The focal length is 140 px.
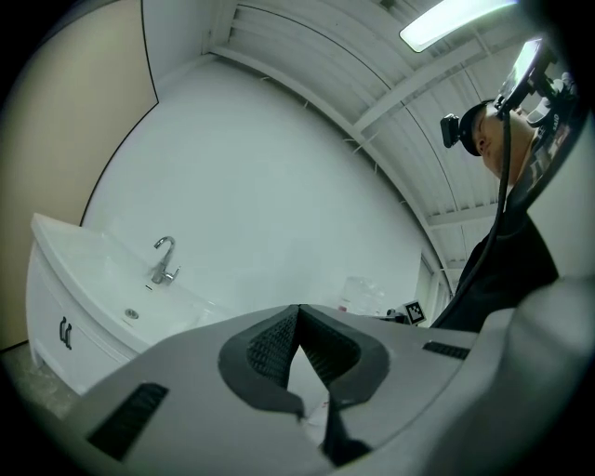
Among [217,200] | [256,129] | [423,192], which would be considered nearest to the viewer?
[217,200]

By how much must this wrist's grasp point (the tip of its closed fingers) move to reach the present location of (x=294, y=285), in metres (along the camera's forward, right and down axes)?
(0.802, -0.027, 0.274)

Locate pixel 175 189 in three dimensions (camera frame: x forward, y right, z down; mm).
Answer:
(653, -725, -288)

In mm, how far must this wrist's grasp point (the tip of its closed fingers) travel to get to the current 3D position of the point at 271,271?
785

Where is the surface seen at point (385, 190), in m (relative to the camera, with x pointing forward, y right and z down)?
(1.583, 1.141, -0.612)

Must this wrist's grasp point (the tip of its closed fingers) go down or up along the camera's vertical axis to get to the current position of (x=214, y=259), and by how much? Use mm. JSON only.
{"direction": "down", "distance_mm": 75}

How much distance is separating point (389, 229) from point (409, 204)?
632 millimetres

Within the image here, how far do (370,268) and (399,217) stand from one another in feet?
3.235

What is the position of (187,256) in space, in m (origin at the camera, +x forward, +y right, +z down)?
(0.659, -0.610, 0.105)

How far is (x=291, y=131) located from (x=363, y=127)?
0.746 meters

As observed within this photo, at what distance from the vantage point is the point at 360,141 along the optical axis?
1265 mm

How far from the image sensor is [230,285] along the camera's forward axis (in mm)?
743

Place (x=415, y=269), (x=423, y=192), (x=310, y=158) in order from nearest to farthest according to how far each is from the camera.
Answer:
(x=310, y=158) → (x=423, y=192) → (x=415, y=269)

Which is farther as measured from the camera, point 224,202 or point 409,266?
point 409,266

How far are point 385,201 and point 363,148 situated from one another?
68.6 cm

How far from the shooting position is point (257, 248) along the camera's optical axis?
83.8 cm

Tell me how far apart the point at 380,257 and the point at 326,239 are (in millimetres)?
751

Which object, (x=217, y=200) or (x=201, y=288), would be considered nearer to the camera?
(x=201, y=288)

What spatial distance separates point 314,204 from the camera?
1061 millimetres

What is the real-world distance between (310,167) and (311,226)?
50.2cm

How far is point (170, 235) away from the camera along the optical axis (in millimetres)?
627

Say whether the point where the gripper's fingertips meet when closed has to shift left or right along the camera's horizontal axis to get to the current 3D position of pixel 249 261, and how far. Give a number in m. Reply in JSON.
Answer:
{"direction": "left", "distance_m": 0.293}

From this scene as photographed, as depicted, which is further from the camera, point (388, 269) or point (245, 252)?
point (388, 269)

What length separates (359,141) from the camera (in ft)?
4.163

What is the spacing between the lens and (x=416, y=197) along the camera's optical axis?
160.6 cm

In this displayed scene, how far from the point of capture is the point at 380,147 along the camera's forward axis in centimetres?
131.7

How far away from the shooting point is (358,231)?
124.2 cm
